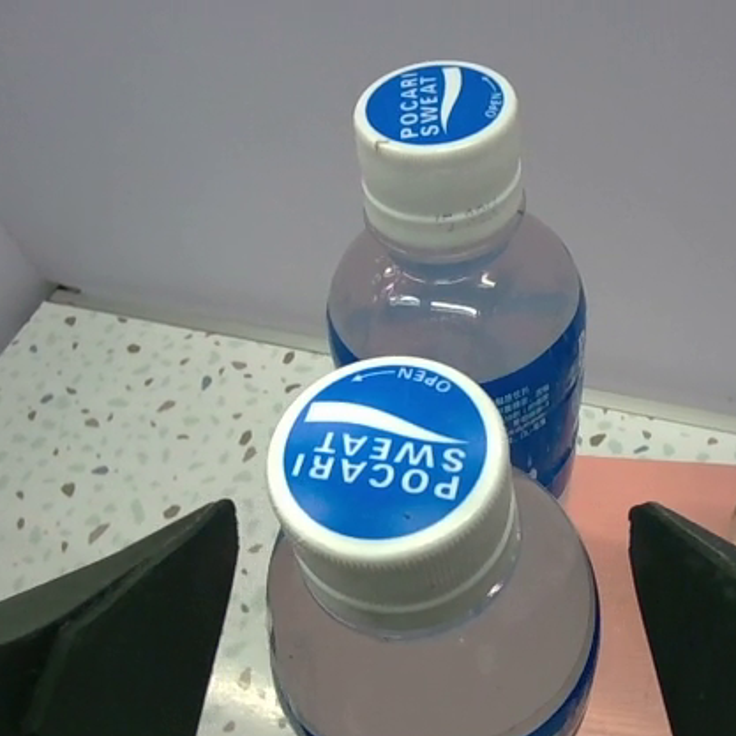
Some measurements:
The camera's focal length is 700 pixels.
> Fingertips: closer than 200 millimetres to the blue-and-white cap located at (390, 486)? Return a boolean.
true
> Report fingertip-to-bottle located at (433, 648) range.
Looks like 52 millimetres.
